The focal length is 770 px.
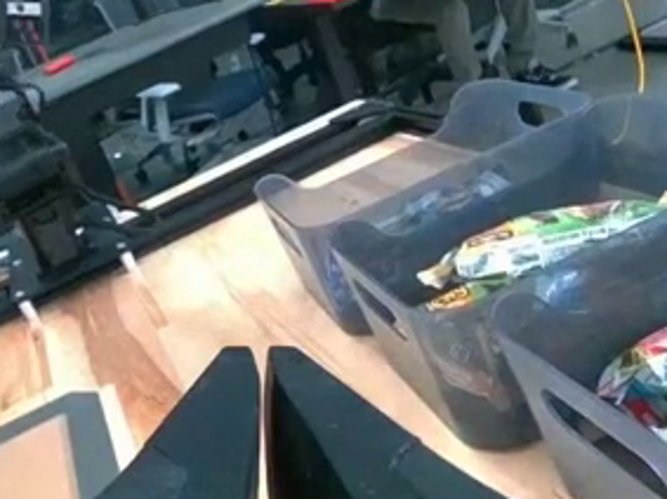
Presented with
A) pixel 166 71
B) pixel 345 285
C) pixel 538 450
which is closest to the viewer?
pixel 538 450

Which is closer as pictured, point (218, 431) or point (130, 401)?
point (218, 431)

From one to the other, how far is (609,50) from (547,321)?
3.775m

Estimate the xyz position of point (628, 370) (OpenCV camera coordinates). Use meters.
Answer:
(0.110, 0.046, 0.319)

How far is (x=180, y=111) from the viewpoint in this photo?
3179mm

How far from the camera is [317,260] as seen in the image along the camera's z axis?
18.91 inches

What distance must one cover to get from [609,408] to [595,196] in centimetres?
25.9

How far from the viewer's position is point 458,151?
2.252 ft

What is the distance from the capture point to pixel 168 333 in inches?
22.82

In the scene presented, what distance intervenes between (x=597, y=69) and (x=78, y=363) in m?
3.430

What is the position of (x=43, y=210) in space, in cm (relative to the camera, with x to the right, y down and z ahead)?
(-28.1, -3.8, 70.6)

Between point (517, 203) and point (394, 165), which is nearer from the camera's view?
point (517, 203)

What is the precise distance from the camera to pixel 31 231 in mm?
708

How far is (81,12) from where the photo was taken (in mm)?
2970

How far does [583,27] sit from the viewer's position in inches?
147.33

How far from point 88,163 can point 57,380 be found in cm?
59.4

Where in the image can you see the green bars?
[550, 243]

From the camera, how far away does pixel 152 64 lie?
1161mm
